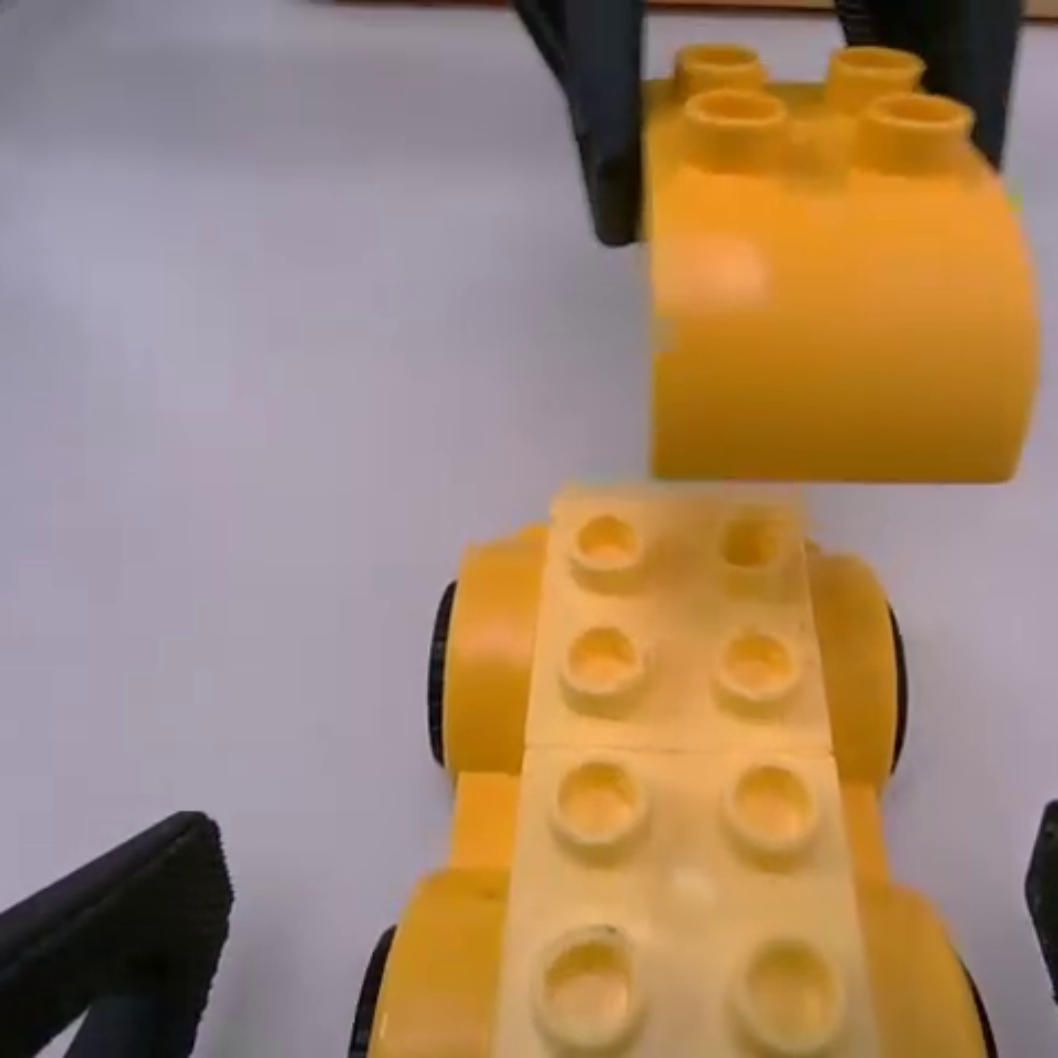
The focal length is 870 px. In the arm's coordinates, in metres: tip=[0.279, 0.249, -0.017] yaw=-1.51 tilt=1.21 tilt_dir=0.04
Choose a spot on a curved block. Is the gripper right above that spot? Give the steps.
Curved block: at (840, 331)
Where the gripper would land: (626, 856)
Gap right in the image ≈ 0.016 m
Gap up in the image ≈ 0.019 m
Image right, in the arm's axes = (cos(yaw), sin(yaw)) = (cos(-1.51), sin(-1.51)) = (0.061, -0.998)
Image up, in the arm's axes = (-sin(yaw), cos(yaw)) = (0.998, 0.061)
Move = gap right × image right + gap up × image up = 0.016 × (0.061, -0.998) + 0.019 × (0.998, 0.061) = (0.020, -0.015) m
Goal = tip + move = (0.279, 0.249) + (0.020, -0.015) = (0.299, 0.234) m
Distance to move = √(0.020² + (-0.015)²) = 0.025 m
Lined up (within 0.02 m)? 0.025 ≥ 0.02, so no
